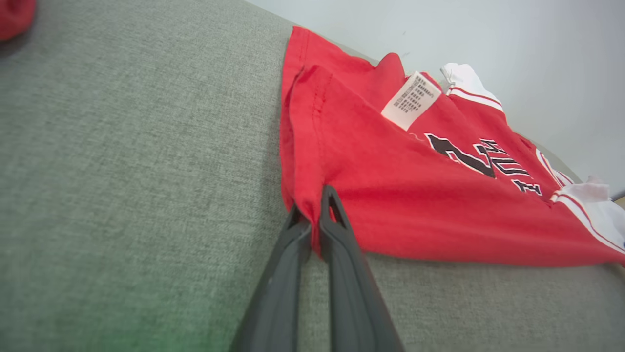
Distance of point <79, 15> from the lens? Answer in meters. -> 0.136 meters
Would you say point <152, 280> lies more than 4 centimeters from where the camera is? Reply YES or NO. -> YES
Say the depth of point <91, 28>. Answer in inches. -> 5.3 inches
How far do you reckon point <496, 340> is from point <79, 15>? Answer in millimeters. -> 310 millimeters
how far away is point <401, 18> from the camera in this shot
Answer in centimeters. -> 47.4 centimeters
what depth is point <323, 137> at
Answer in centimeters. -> 13.9 centimeters
